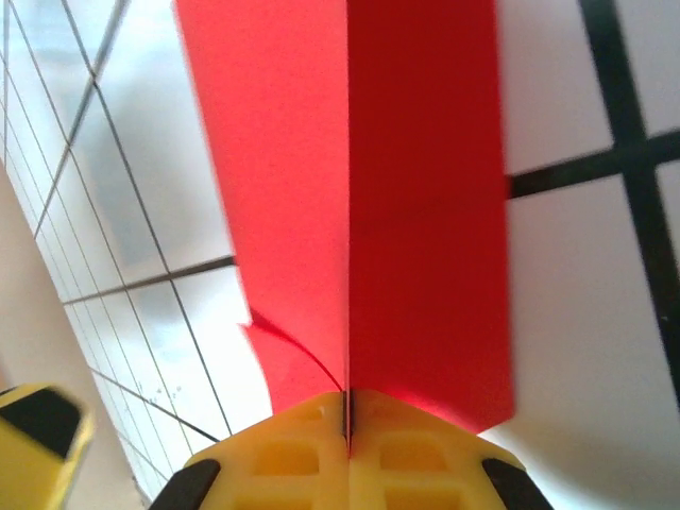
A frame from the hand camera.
**Question:** How far does the paper near (425,214) lie from the point of view of this shot? (in centimeters) Just the number.
**Answer:** 7.8

**Question:** Say the depth of the spot at (556,186). (in centimeters) Just the number.
**Answer:** 6.4

**Question:** Which one is less deep in the scene, the spot at (281,434) or the spot at (105,298)?
**Answer:** spot at (281,434)

**Question:** which is deeper the spot at (371,429) or the spot at (150,336)
**Answer:** spot at (150,336)

**Question:** Need depth of the spot at (524,106) from the camera. (in centimeters) Just the number.
**Answer:** 6.3

**Question:** Taking depth into account, what's the distance between the spot at (556,186) and the paper near (425,214)? (in centimeters) Just the number.
**Answer:** 2.3

